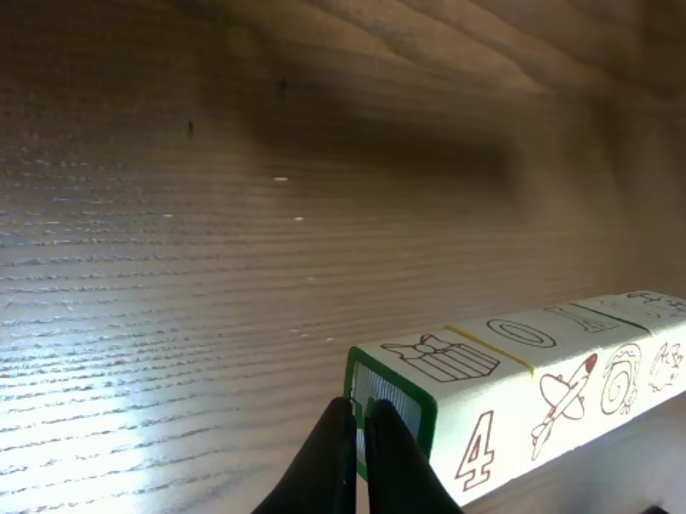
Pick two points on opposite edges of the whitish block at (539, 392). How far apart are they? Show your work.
True size ≈ 4.3 cm
Endpoints: (525, 312), (552, 458)
Size in pixels = √((552 − 525)² + (458 − 312)²) = 148 px
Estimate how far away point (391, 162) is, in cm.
21.0
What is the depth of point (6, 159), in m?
0.134
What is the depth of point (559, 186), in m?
0.281
